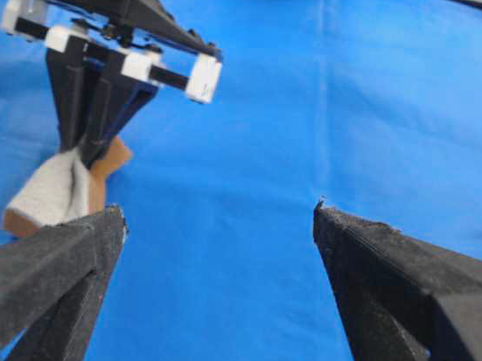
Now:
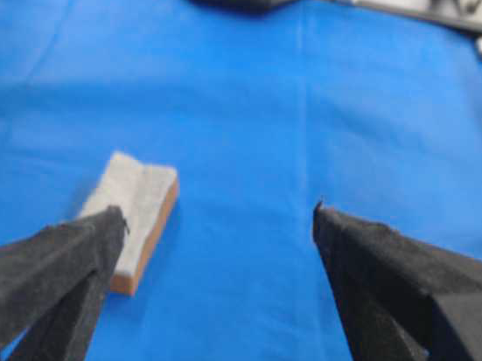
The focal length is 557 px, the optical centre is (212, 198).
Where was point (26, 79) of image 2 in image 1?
[28, 57]
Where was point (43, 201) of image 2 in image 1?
hidden
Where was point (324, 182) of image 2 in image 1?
[344, 173]
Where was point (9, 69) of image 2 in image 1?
[10, 47]
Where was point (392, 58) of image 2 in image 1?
[419, 38]
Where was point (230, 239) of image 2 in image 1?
[242, 234]
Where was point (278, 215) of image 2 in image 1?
[294, 209]
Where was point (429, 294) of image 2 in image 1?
on the gripper
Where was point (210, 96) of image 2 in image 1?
[224, 78]
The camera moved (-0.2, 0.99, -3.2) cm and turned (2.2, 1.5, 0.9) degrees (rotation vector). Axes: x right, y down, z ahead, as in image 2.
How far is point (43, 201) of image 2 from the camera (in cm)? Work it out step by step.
Same point in image 1: hidden, so can't triangulate
Depth by eye ≈ 43.5 cm
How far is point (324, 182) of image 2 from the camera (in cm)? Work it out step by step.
Same point in image 1: (344, 173)
Lens distortion: small
Without the rotation = (344, 173) rotated by (-2.2, -1.5, -0.9) degrees = (328, 193)
Shift in y = 193 - 182 = 11 px
Pixels from centre = 193 - 198 = -5 px
Depth = (focal length · move down - pixels from centre · move ahead) / shift = (557 · 0.99 - (-5) · (-3.2)) / 11 = (551.43 - 16) / 11 = 535.43 / 11 = 48.7 cm
